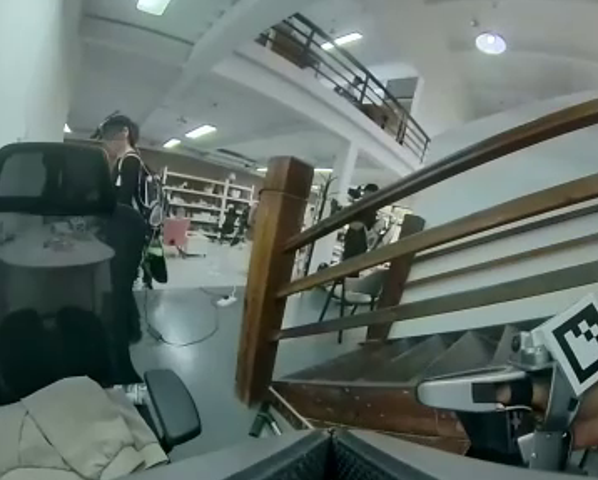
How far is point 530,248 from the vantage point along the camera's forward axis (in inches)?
57.04

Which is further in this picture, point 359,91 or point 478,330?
point 359,91

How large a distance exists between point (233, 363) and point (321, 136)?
3.963 metres

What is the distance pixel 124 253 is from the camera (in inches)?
26.23

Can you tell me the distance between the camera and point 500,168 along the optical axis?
174.7 centimetres

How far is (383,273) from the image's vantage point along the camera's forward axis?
90.57 inches

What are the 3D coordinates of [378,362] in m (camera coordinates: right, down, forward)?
(0.474, 0.718, 1.335)

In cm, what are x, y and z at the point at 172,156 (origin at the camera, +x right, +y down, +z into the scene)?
(-299.5, -208.6, 597.6)

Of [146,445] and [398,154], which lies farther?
[398,154]

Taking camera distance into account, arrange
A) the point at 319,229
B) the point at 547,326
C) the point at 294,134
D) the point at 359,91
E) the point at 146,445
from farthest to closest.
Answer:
the point at 294,134 → the point at 359,91 → the point at 319,229 → the point at 146,445 → the point at 547,326

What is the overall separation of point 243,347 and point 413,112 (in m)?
5.739

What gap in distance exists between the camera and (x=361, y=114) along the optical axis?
12.645 feet

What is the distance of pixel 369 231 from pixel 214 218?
4.126 m

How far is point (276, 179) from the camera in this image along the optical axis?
3.812 feet

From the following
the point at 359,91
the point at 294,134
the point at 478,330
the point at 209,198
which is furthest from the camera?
the point at 209,198

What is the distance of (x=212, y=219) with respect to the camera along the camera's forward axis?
19.654ft

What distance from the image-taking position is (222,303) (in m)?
2.667

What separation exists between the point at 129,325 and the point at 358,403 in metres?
0.918

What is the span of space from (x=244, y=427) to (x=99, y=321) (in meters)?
0.943

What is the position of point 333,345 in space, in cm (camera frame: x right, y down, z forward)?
(31.7, 99.1, 222.9)

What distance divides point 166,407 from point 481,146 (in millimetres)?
1030

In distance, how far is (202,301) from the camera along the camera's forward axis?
8.778 feet

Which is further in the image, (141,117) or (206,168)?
(206,168)
